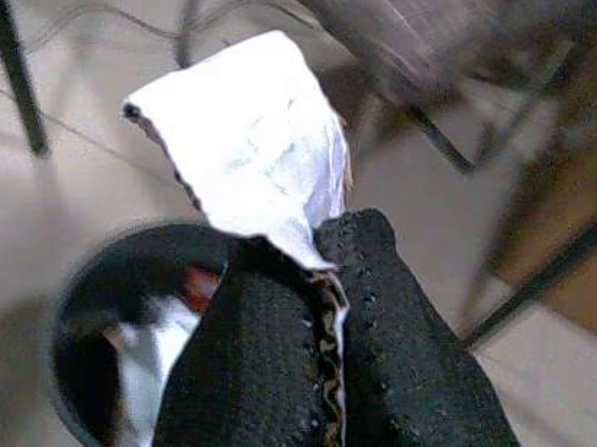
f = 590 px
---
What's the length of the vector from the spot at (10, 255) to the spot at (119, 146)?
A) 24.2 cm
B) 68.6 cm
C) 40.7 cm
A
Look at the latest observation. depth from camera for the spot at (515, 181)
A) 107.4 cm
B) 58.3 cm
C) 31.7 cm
A
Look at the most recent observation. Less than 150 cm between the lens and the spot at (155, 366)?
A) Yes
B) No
A
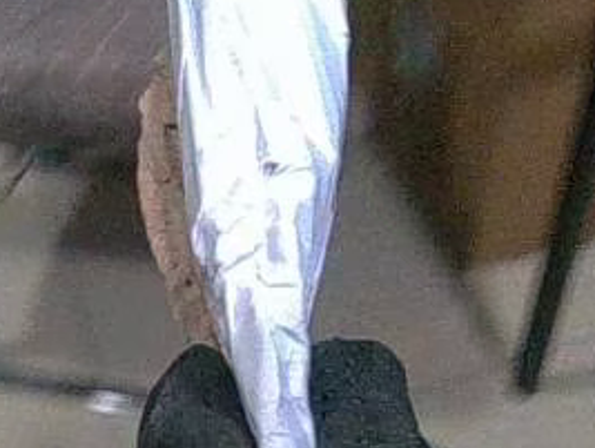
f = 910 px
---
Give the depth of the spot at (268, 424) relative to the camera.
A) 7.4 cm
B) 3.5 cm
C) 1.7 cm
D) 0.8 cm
A
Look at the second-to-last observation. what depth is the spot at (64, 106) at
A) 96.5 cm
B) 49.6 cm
A
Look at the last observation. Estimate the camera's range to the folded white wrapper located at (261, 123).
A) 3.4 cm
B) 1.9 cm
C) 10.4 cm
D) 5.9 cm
C
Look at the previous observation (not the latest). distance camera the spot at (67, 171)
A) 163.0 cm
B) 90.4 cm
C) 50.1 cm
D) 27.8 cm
B
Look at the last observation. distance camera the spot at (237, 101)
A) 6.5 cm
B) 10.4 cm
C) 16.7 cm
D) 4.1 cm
B
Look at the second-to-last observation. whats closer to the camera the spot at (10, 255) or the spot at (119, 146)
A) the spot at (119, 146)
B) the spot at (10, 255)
B
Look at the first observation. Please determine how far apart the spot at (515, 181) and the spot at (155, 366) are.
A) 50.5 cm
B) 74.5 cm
B
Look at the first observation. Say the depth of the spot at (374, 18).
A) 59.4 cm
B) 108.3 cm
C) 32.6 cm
A
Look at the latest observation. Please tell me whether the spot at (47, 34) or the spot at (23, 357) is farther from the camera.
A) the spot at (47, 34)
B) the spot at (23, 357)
B
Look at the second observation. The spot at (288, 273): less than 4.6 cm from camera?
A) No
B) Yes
A
